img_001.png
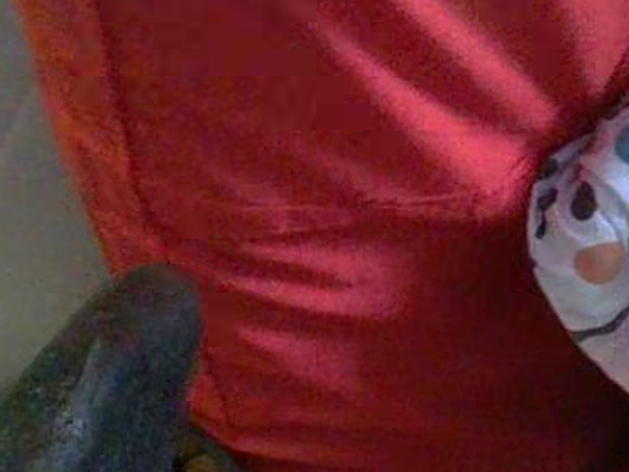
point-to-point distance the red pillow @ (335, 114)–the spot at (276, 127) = 0.9 in.
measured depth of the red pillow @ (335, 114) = 9.9 in.
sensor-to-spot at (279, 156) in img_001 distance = 10.4 in.
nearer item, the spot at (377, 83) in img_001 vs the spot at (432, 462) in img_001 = The spot at (377, 83) in img_001.
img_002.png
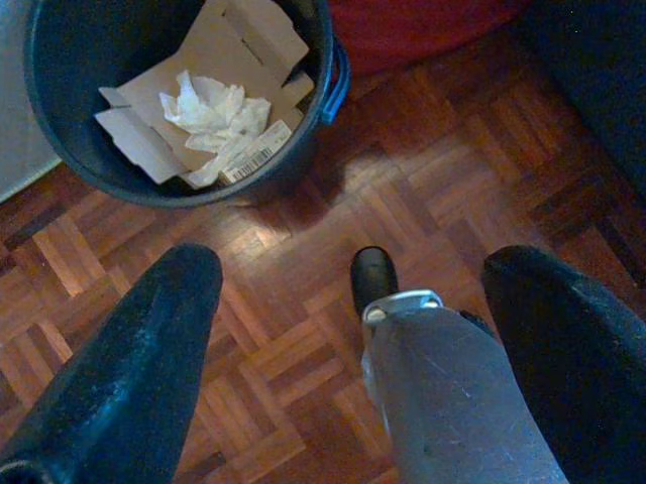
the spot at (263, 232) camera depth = 25.4 in.
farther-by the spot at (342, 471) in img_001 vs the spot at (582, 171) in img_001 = 4.5 in.
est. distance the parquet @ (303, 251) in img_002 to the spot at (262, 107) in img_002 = 9.3 in.
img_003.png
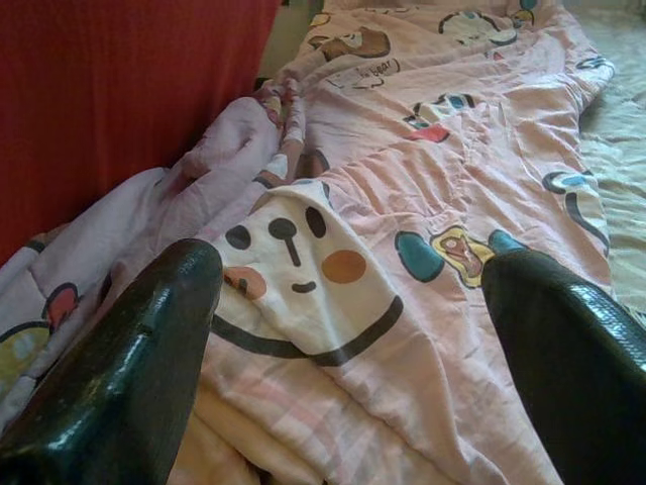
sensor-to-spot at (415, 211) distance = 15.7 in.
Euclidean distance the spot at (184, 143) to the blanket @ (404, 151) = 10.4 in.
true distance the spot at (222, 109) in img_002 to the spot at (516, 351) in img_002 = 19.0 in.
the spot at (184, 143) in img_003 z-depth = 19.1 in.
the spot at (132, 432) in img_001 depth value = 3.0 in.
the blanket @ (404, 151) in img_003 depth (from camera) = 18.7 in.
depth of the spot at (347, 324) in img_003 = 10.6 in.
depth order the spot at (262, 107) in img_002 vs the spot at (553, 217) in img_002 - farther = The spot at (553, 217) in img_002.
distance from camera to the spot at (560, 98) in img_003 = 22.0 in.
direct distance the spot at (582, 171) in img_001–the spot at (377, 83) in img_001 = 6.4 in.
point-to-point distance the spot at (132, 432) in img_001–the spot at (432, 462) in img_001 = 17.9 in.
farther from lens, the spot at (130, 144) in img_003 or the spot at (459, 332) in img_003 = The spot at (130, 144) in img_003.
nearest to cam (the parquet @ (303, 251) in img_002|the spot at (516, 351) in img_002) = The spot at (516, 351) in img_002.
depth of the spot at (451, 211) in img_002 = 24.5 in.
